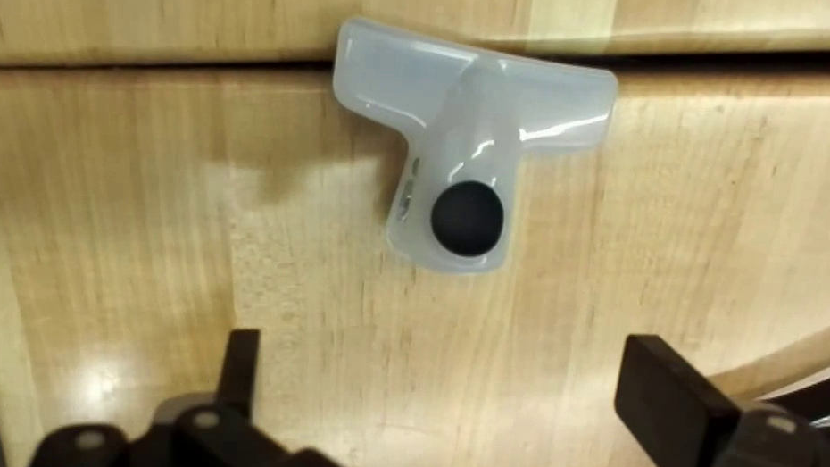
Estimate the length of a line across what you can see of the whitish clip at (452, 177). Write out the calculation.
Physical size ≈ 6.5 cm
Endpoints: (433, 269), (480, 49)
Apparent size = √((480 − 433)² + (269 − 49)²) = 225 px
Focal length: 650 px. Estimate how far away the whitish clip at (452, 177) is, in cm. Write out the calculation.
Distance from the camera = focal length × physical size / apparent size = 650 × 6.5 / 225 = 18.8 cm
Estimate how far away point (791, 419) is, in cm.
11.7
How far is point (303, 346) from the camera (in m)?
0.25
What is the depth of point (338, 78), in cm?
19.5
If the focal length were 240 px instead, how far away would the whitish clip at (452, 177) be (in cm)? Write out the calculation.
Distance from the camera = focal length × physical size / apparent size = 240 × 6.5 / 225 = 6.9 cm
